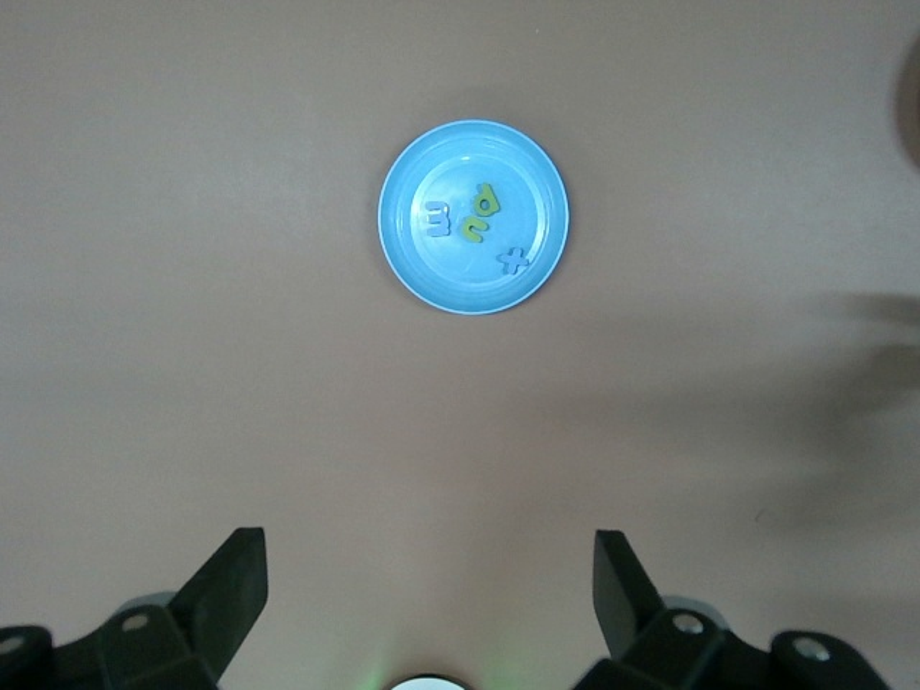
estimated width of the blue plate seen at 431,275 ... 199 mm.
